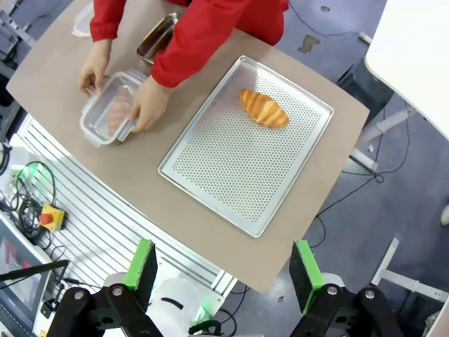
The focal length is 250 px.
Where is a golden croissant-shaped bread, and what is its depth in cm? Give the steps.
Location: (261, 107)
Edges: (243, 89), (280, 126)
Apparent size = sqrt((280 - 243)**2 + (126 - 89)**2) = 52 px
True size ~ 13.5 cm
Distance = focal length * true size / apparent size = 250 * 13.5 / 52 = 64.9 cm
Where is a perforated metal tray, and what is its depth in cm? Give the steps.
Location: (237, 165)
Edges: (198, 110), (298, 176)
Apparent size = sqrt((298 - 198)**2 + (176 - 110)**2) = 120 px
True size ~ 30.9 cm
Distance = focal length * true size / apparent size = 250 * 30.9 / 120 = 64.4 cm
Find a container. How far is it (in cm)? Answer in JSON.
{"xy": [156, 41], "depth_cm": 69.6}
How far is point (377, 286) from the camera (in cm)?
141.4
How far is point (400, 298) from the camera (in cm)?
138.8
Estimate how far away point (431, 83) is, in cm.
67.4
